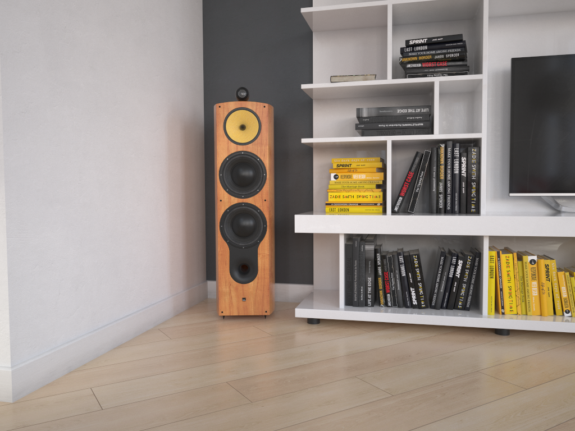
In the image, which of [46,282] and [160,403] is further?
[46,282]

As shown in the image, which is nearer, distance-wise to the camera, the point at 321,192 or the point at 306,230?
the point at 306,230

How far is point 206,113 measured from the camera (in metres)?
2.79

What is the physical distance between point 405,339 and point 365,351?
9.2 inches

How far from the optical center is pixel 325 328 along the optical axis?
2.20 metres

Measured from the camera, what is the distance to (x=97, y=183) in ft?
6.04

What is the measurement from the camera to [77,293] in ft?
5.69

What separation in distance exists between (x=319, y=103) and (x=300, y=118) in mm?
127

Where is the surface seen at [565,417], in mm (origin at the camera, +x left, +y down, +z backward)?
(-738, 537, -1324)

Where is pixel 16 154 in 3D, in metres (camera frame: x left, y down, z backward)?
(0.80, -0.18, -1.46)

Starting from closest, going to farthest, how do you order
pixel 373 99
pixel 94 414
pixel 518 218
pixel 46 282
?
pixel 94 414 < pixel 46 282 < pixel 518 218 < pixel 373 99

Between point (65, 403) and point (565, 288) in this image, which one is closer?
point (65, 403)

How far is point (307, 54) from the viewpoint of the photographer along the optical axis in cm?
263

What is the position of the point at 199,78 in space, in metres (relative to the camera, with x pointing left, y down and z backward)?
(0.48, -0.75, -2.73)

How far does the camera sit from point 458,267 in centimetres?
217

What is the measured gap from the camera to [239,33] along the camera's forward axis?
272 cm

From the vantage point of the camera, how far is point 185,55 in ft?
8.37

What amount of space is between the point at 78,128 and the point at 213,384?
38.8 inches

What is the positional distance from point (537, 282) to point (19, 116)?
2010 mm

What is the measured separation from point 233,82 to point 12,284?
1670mm

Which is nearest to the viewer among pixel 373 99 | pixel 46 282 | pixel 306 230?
pixel 46 282

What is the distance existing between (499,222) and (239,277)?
115cm

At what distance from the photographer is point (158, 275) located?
7.53 ft
